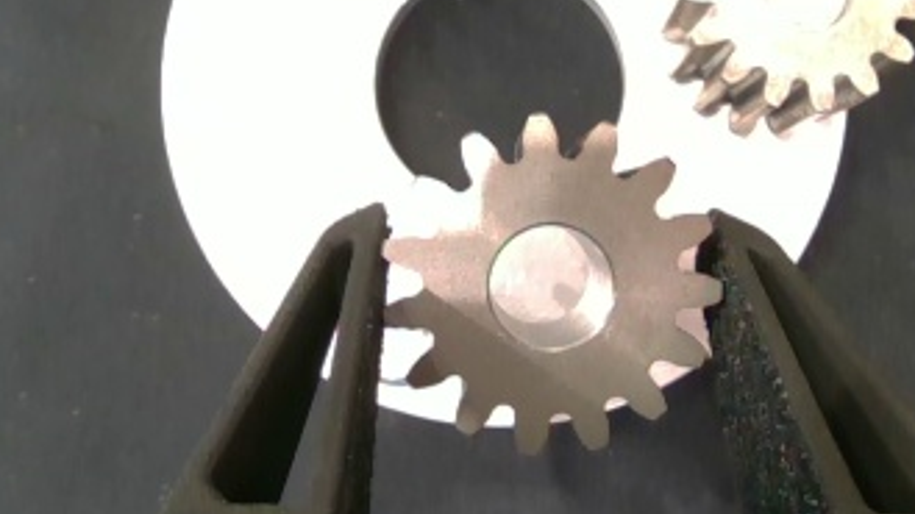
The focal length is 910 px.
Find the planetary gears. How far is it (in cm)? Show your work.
Position in the image: (546, 301)
Endpoints: (456, 420), (648, 164)
Size in pixels = sqrt((648 - 456)^2 + (420 - 164)^2) = 320 px
Physical size ≈ 3.8 cm
Depth = focal length * physical size / size in pixels = 910 * 3.8 / 320 = 10.8 cm
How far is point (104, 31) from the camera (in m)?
0.193
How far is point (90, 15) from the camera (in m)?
0.193
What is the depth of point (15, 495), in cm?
19.3
